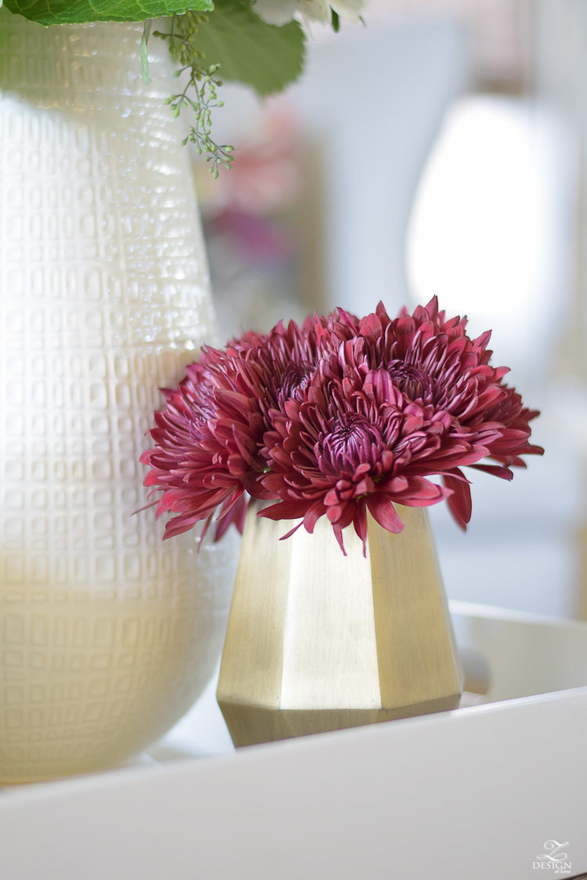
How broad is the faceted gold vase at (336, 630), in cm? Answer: roughly 9.2 cm
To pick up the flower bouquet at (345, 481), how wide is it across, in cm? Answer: roughly 15.3 cm
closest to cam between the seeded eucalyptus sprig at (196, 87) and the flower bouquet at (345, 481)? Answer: the flower bouquet
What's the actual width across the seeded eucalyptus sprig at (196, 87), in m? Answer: roughly 0.023 m
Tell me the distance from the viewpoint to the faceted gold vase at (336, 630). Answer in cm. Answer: roughly 46.0 cm
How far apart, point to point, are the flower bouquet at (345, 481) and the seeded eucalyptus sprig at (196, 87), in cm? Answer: roughly 18.1 cm
